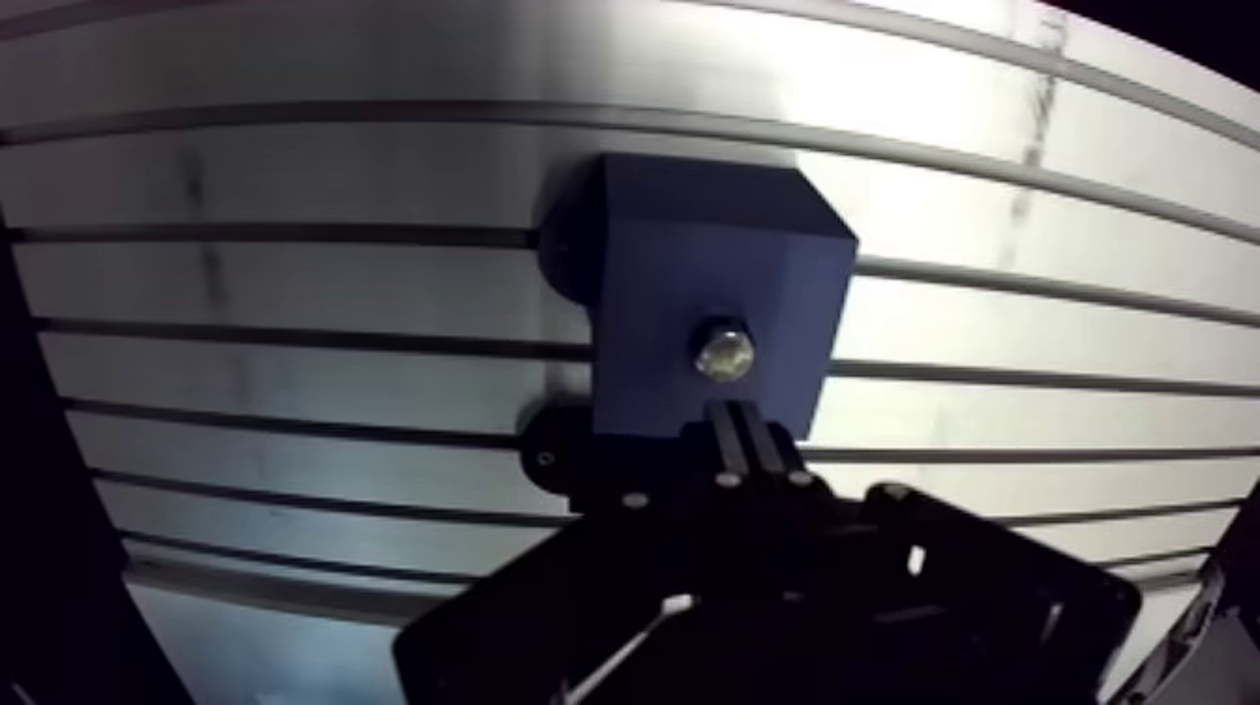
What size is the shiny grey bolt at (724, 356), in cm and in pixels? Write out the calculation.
Real size: about 1.8 cm
Edge pixels: (713, 379), (739, 327)
Size in pixels = sqrt((739 - 713)^2 + (379 - 327)^2) = 58 px
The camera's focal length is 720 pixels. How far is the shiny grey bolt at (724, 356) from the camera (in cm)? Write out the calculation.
Depth = focal length * real size / size in pixels = 720 * 1.8 / 58 = 22.3 cm
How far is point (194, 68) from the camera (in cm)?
23.0
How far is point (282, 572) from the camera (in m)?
0.380
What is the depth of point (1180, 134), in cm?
24.3
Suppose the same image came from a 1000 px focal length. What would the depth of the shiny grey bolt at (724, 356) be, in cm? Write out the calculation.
Depth = focal length * real size / size in pixels = 1000 * 1.8 / 58 = 31.0 cm
